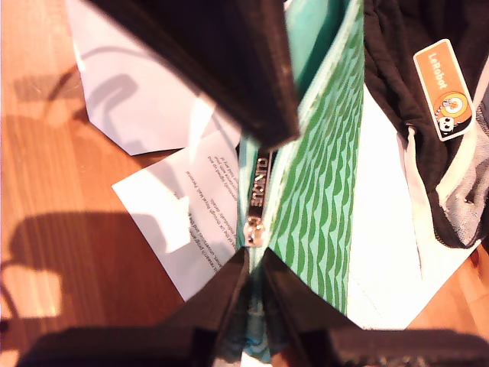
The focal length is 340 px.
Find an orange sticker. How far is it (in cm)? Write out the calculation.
Location: (444, 88)
Edge pixels: (431, 45), (459, 136)
Apparent size = sqrt((459 - 431)^2 + (136 - 45)^2) = 95 px
Actual size: about 10.0 cm
Distance = focal length * actual size / apparent size = 340 * 10.0 / 95 = 35.8 cm
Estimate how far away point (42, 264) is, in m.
0.209
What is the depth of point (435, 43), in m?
0.355
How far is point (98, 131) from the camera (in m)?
0.243
